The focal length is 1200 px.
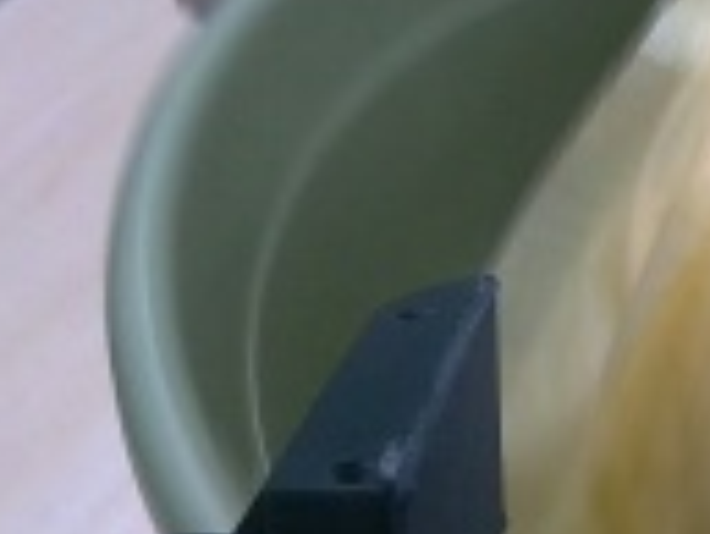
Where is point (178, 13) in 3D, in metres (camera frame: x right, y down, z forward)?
(-0.071, -0.108, 0.550)

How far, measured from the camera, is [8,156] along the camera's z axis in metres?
0.503

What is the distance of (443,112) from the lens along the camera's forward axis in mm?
243

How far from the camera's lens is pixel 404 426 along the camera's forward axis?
80 mm

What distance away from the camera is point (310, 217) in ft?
0.713

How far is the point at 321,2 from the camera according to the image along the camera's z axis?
214 mm

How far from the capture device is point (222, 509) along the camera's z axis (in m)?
0.124

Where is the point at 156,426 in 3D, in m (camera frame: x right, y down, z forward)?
(-0.020, 0.017, 0.136)

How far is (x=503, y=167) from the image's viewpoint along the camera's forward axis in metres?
0.253

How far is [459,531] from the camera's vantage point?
0.087 meters

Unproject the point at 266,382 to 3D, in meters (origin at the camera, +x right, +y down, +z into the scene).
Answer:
(-0.012, 0.018, 0.193)

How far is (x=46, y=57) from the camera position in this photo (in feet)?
1.782
